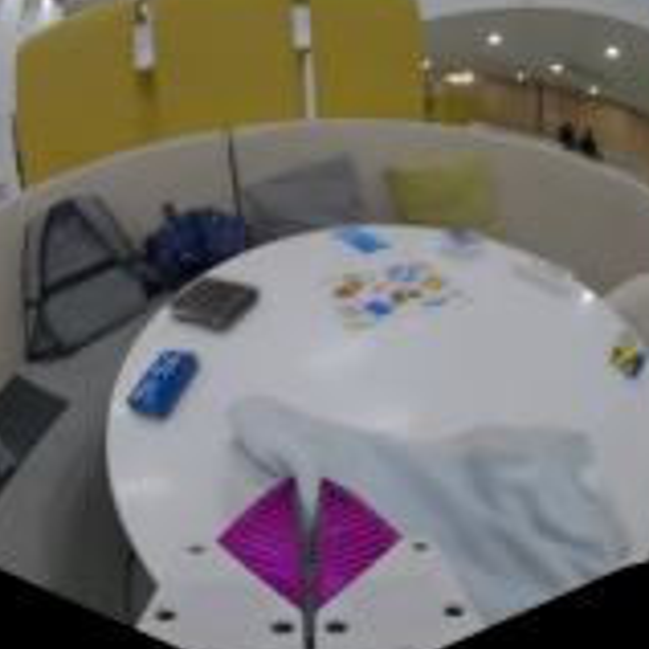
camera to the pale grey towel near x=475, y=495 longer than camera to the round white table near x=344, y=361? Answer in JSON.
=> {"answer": false}
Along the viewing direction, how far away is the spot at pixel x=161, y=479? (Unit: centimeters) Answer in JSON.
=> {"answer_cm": 29.1}
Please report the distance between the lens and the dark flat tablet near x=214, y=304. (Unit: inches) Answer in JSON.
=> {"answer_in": 19.8}
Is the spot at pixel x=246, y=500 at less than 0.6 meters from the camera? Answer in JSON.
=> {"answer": true}
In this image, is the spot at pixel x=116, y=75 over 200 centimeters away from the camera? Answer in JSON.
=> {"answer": false}
